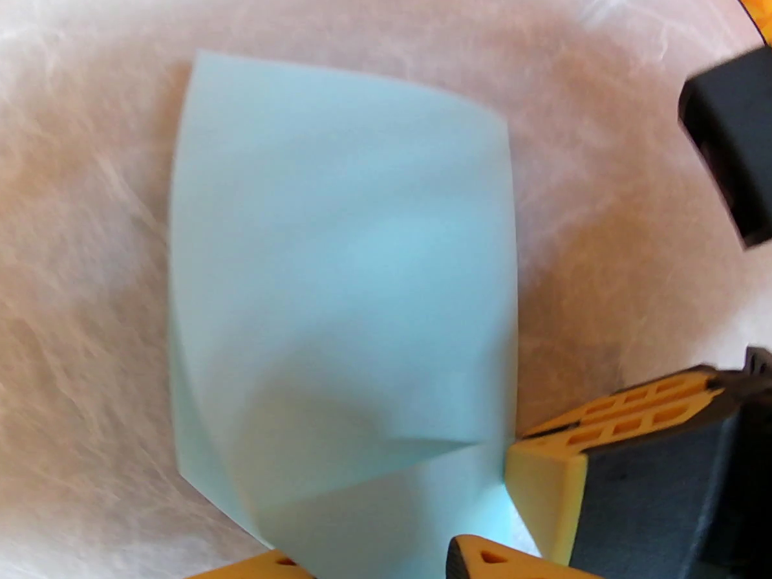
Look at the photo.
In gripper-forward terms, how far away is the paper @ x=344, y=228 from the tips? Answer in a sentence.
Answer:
Looking down the gripper's axis, the fingertips are behind the paper @ x=344, y=228 by 5.1 centimeters.
